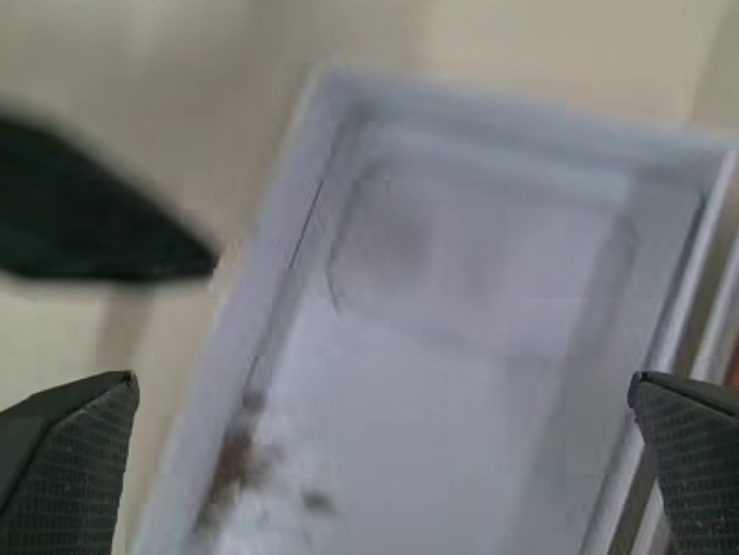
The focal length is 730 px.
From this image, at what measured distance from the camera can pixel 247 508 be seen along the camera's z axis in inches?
7.00

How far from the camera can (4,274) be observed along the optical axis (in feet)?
0.431

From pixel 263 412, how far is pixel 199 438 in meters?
0.019

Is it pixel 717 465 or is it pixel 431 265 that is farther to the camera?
pixel 431 265

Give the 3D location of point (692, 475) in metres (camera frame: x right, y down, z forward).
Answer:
(0.039, 0.024, 0.088)

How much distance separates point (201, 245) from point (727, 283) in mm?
107

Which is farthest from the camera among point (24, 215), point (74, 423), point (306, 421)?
point (306, 421)

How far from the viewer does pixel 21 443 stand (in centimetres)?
6.9

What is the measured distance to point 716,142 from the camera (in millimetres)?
156

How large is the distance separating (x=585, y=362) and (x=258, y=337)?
0.260 ft

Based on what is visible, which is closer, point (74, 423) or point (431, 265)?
point (74, 423)

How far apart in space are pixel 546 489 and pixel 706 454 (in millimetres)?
77

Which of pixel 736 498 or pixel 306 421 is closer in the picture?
pixel 736 498

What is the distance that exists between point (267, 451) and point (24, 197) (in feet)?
0.281

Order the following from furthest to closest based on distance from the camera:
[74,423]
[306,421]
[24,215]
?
1. [306,421]
2. [24,215]
3. [74,423]

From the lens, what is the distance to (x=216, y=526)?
0.179 metres

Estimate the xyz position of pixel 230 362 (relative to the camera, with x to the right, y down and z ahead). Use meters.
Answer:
(-0.036, 0.022, 0.184)

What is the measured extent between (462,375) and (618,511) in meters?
0.045

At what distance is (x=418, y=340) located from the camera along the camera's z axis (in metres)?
0.178

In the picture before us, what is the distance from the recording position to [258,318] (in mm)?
185

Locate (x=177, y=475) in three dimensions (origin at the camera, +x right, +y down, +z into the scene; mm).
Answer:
(-50, 51, 182)

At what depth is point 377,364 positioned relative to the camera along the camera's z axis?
17.8 cm

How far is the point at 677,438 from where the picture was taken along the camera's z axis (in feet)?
0.302
